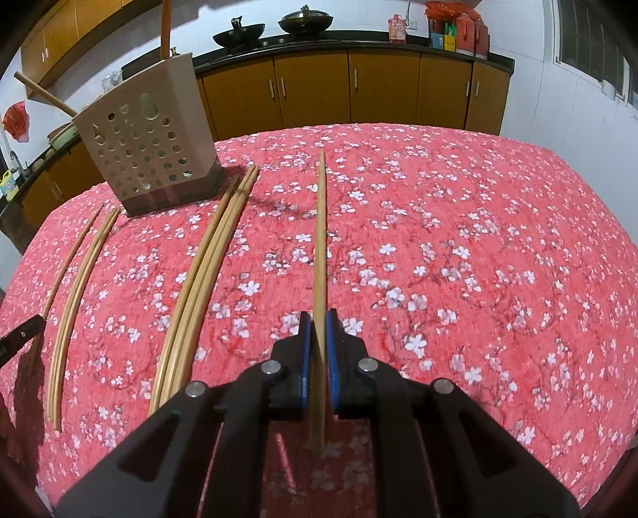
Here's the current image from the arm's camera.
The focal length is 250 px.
[request] The spot at pixel (x=481, y=281) — depth? Reply in plain English.
[reply] It's roughly 13.6 centimeters from the lens.
[request] distance from camera to the spot at pixel (x=491, y=229)? Reply in plain English.
[reply] Estimated at 16.5 centimeters.
[request] Determine the distance from the spot at pixel (x=491, y=229) to the spot at pixel (x=481, y=281). Reply in plain English.
[reply] Close to 6.0 centimeters.
[request] What's the distance to the spot at pixel (x=145, y=164) from the camera position? Reply in plain English.
[reply] The camera is 18.0 centimeters from the spot at pixel (x=145, y=164).
